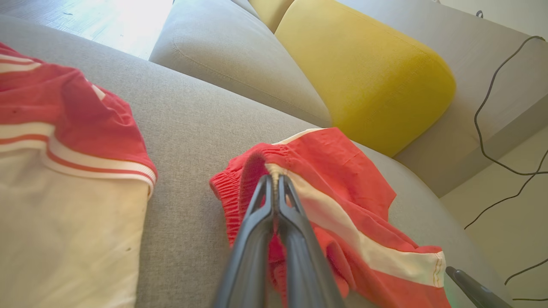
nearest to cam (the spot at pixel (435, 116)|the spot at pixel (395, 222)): The spot at pixel (395, 222)
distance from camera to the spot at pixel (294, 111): 64 cm
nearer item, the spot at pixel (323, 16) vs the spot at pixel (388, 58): The spot at pixel (388, 58)
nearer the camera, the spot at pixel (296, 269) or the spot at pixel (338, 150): The spot at pixel (296, 269)
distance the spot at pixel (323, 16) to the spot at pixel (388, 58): 54 cm
